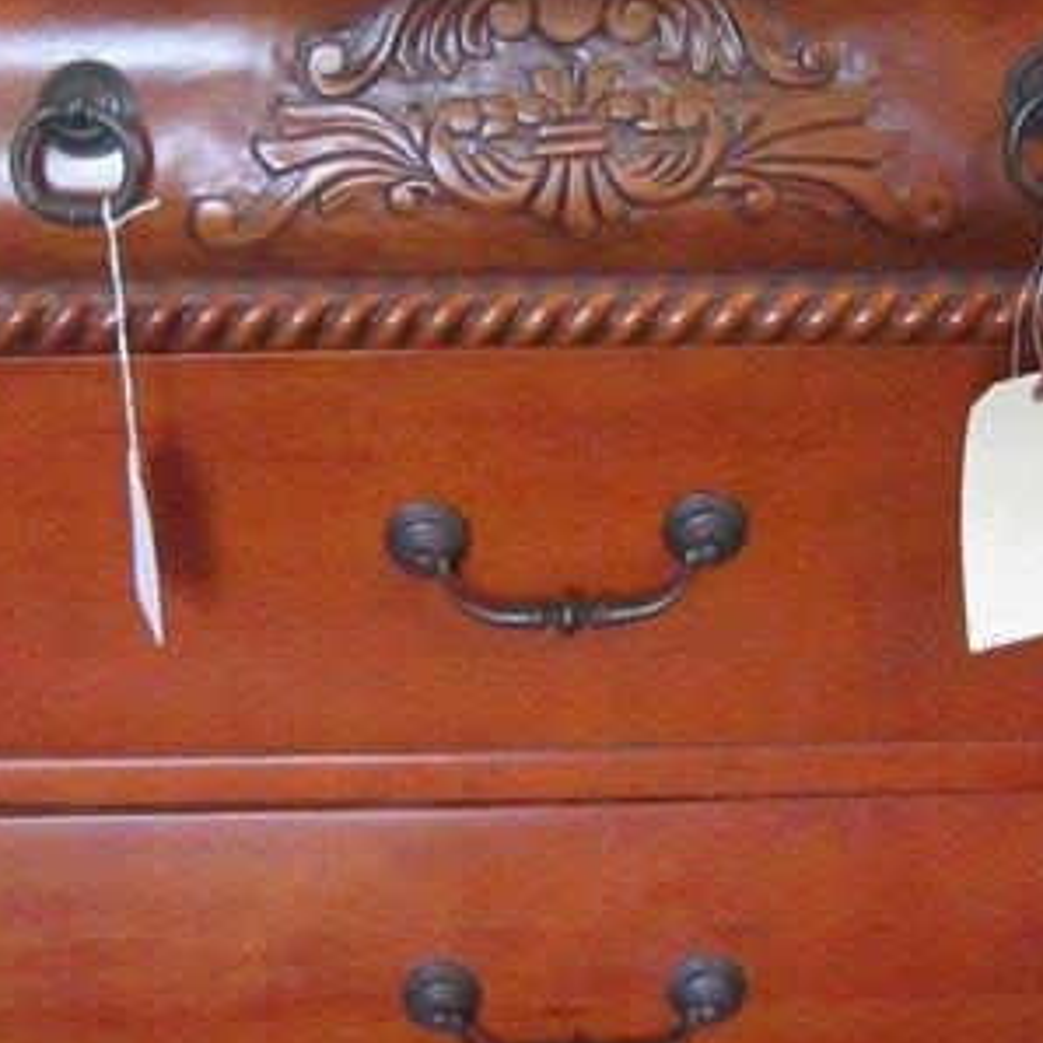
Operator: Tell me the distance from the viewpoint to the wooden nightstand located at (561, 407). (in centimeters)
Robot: 78.4 centimeters
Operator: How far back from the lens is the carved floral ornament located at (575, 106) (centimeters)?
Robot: 72.8 centimeters
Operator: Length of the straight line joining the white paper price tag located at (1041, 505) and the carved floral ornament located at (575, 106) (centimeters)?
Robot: 19.7 centimeters
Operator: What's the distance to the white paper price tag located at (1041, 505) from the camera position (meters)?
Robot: 0.778 meters
